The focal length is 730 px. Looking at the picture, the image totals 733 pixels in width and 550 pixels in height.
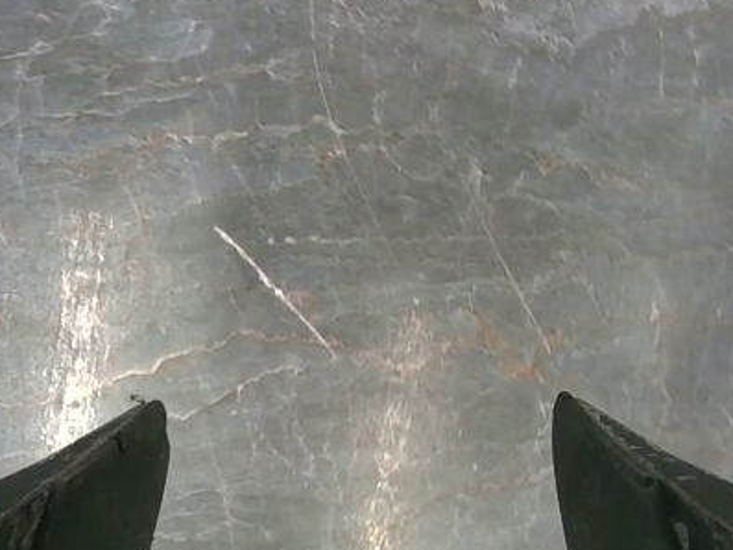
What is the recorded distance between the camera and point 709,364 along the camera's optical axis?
1.035 feet

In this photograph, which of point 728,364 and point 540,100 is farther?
point 728,364

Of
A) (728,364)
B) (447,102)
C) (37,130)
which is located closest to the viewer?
(37,130)

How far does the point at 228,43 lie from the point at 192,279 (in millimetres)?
86

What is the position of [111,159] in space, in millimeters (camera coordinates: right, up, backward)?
(-91, 41, -263)

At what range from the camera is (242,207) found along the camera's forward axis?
10.74 inches

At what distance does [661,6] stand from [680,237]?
0.09m

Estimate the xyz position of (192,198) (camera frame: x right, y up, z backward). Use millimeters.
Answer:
(-64, 28, -269)

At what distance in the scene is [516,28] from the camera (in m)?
0.28

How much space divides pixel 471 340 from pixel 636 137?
0.11m

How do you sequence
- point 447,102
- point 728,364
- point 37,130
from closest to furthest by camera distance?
point 37,130, point 447,102, point 728,364

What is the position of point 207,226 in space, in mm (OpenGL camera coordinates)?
(-59, 18, -271)

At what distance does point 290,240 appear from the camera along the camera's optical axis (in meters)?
0.28

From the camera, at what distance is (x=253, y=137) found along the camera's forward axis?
0.27 meters

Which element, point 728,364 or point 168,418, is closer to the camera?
point 168,418

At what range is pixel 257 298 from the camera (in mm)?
277

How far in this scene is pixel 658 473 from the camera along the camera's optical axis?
0.335ft

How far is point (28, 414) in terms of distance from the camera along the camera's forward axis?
0.27 m

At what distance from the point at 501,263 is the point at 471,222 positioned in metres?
0.02

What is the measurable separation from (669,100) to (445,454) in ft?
0.56

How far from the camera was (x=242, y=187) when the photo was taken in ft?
0.89

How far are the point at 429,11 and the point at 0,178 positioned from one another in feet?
0.55

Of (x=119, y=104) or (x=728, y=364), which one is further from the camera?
(x=728, y=364)
